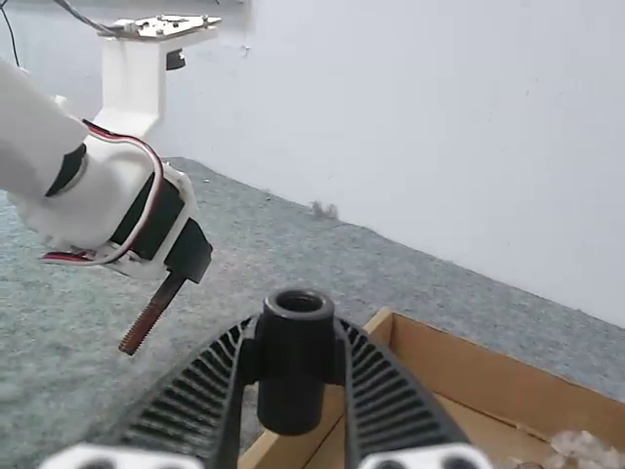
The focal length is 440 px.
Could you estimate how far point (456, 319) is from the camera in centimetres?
33.2

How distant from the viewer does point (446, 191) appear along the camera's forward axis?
42.0 centimetres

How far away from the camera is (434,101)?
0.41 metres

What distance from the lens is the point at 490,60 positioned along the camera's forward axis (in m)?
0.37

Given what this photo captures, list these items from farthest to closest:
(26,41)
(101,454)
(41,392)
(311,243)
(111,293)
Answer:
(26,41)
(311,243)
(111,293)
(41,392)
(101,454)

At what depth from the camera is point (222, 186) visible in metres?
0.55

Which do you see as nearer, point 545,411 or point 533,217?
point 545,411

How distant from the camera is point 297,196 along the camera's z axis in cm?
52.5

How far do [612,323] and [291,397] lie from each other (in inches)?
13.82

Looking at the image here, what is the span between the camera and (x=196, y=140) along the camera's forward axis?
606 millimetres

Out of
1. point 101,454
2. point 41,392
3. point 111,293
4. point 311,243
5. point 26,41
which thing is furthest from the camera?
point 26,41

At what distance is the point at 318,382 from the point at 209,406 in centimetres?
3.6

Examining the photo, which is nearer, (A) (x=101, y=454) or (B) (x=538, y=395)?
(A) (x=101, y=454)

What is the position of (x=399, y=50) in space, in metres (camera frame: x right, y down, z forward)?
(0.085, -0.168, 0.412)

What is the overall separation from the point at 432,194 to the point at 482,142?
0.07 m

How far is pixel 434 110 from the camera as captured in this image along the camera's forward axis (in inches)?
16.12

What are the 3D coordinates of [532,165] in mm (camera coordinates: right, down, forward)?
(188, -55, 373)

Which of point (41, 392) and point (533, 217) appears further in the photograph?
point (533, 217)

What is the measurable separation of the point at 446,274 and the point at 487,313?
0.211 ft

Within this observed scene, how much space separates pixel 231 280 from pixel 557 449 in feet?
0.76

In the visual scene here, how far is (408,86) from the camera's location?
41.7 cm

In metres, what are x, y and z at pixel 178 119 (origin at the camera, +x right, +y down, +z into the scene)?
(-0.182, -0.156, 0.617)

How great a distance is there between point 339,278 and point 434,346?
0.13 metres
